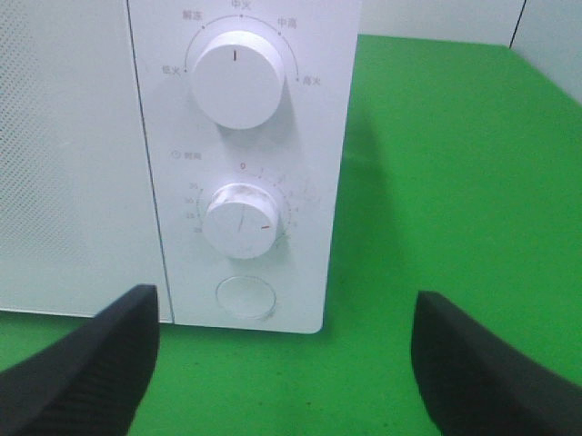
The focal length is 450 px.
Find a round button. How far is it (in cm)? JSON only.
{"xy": [246, 296], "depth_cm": 26.3}
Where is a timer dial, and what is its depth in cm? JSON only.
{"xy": [238, 222], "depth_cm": 21.8}
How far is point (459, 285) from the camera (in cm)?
35.0
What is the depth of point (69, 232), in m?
0.249
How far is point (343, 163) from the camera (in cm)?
50.0
